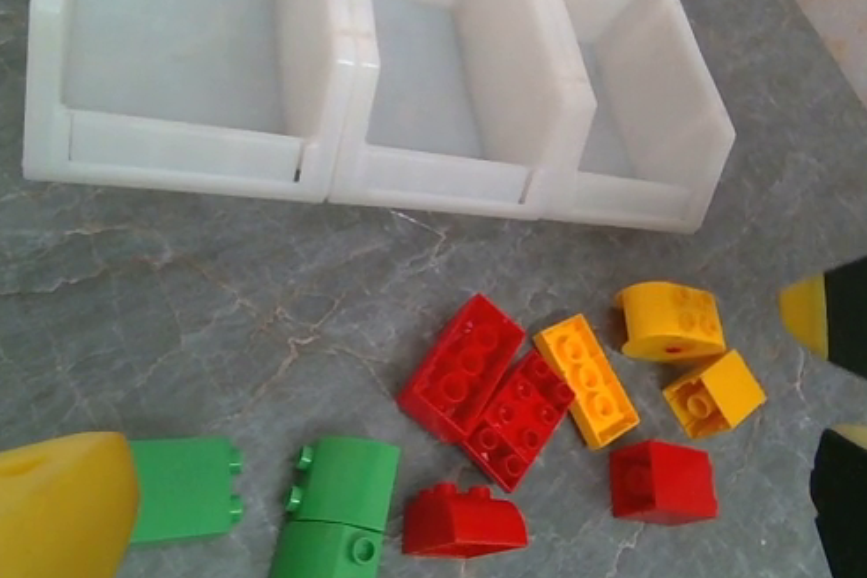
<question>Which sideways direction, right or left, would bring the gripper nearer to the green block at pixel (189, 501) as the camera sees it?</question>
<answer>left</answer>
<question>When the green brick at pixel (346, 474) is pulled away from the green block at pixel (189, 501), which side of the green brick at pixel (346, 474) goes last, right or left?</question>
<answer>left</answer>
